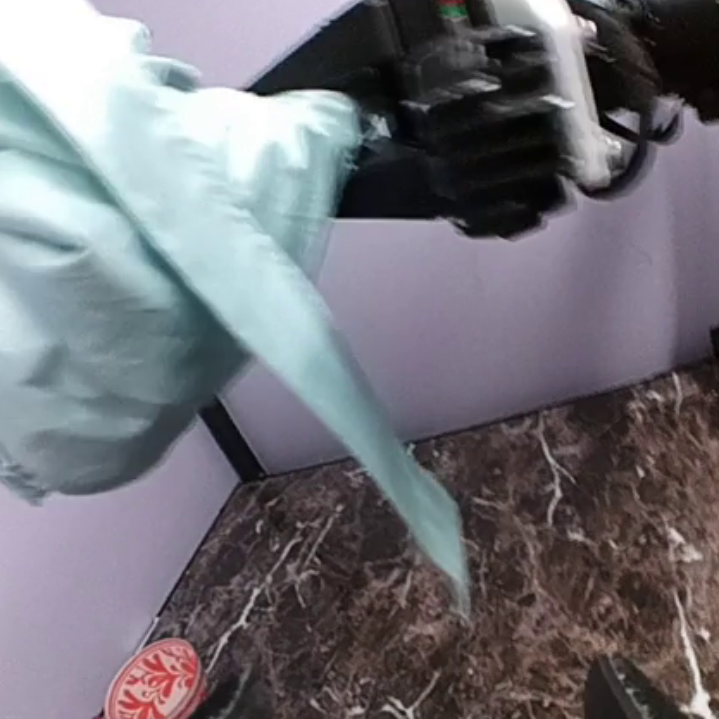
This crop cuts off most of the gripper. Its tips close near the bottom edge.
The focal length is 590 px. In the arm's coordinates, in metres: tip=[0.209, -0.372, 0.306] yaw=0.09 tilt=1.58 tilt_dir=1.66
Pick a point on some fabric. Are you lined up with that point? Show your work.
Fabric: pixel (106, 233)
Where the gripper would land if it went straight down: below the picture
Gap right in the picture: about -0.016 m
Gap up in the picture: about 0.010 m
Picture right, in the arm's axes = (cos(yaw), sin(yaw)) = (cos(0.09), sin(0.09)) = (0.996, 0.090)
Picture up, in the arm's axes = (-sin(yaw), cos(yaw)) = (-0.090, 0.996)
Move = gap right * picture right + gap up * picture up = -0.016 * (0.996, 0.090) + 0.010 * (-0.090, 0.996) = (-0.017, 0.009) m
Goal = tip + move = (0.209, -0.372) + (-0.017, 0.009) = (0.192, -0.363) m
Length of the move = sqrt((-0.017)^2 + 0.009^2) = 0.019 m
Lined up (within 0.02 m)? 0.019 < 0.02, so yes
